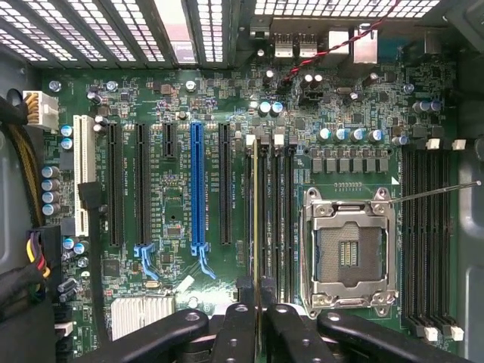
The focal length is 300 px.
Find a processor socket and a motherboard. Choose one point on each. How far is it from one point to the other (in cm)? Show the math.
Processor socket: at (349, 237), depth ≈ 23.1 cm
Motherboard: at (234, 174), depth ≈ 22.7 cm
Difference in the image plane ≈ 10.1 cm
Depth difference = 23.1 - 22.7 = 0.4 cm
Straight-line distance = sqrt(difference in the image plane^2 + depth difference^2) = sqrt(10.1^2 + 0.4^2) = 10.1 cm
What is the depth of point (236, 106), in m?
0.23
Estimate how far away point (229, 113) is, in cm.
22.7
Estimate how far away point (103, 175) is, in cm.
22.3
